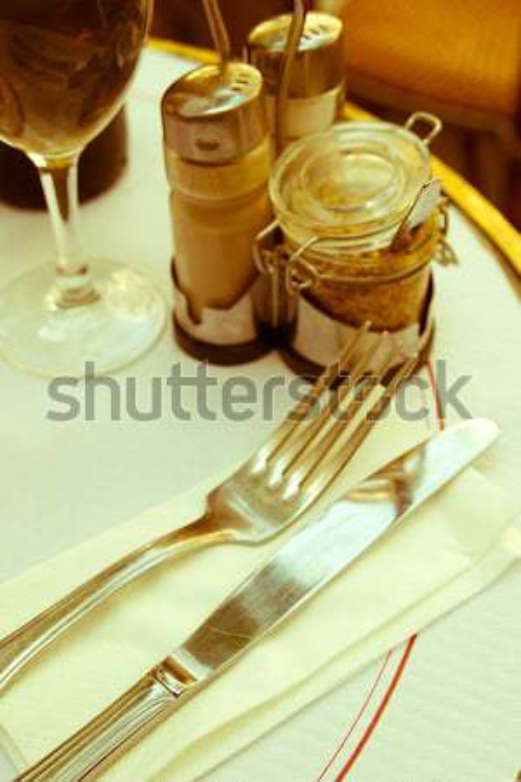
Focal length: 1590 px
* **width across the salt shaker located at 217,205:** 3.4 cm
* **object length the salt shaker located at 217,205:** 10.5 cm
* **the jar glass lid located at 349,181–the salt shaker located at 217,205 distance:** 4.8 cm
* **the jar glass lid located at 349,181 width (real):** 5.8 cm
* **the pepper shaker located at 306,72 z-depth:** 60.0 cm
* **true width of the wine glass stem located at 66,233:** 0.9 cm
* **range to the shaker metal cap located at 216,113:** 53.8 cm
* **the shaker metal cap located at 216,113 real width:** 3.8 cm
